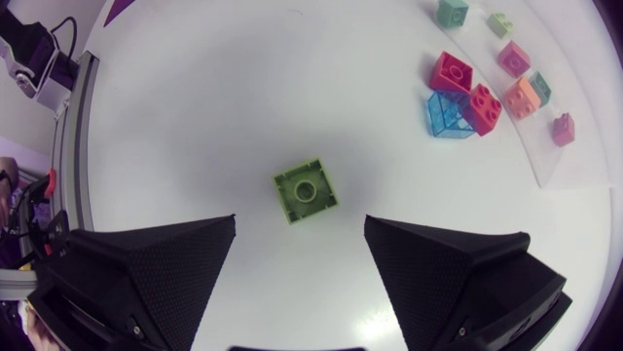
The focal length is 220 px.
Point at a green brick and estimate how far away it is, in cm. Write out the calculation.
Location: (302, 184)
Opposite edges: (280, 200), (328, 180)
Apparent span = sqrt((328 - 280)^2 + (200 - 180)^2) = 52 px
Actual span: about 3.1 cm
Depth = focal length * actual span / apparent span = 220 * 3.1 / 52 = 13.1 cm
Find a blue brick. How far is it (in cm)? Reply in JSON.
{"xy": [449, 102], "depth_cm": 13.2}
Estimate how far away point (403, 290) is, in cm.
6.3
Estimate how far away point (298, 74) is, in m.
0.172
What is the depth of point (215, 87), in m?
0.178
